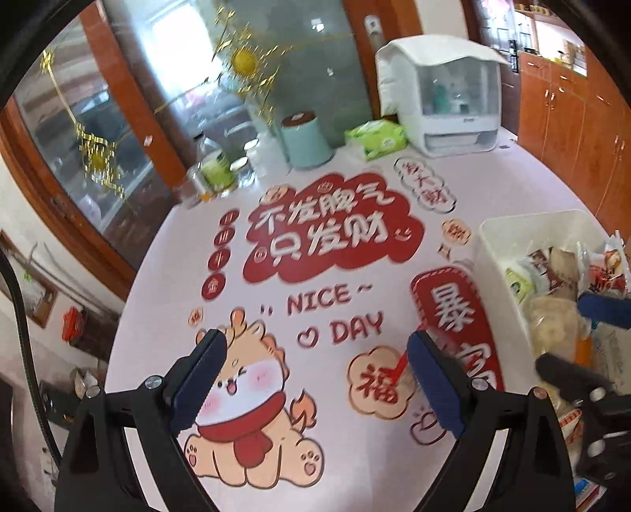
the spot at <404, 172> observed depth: 475mm
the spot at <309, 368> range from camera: 282mm
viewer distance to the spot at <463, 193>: 392mm
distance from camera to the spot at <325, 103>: 560mm
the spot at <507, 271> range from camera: 267mm
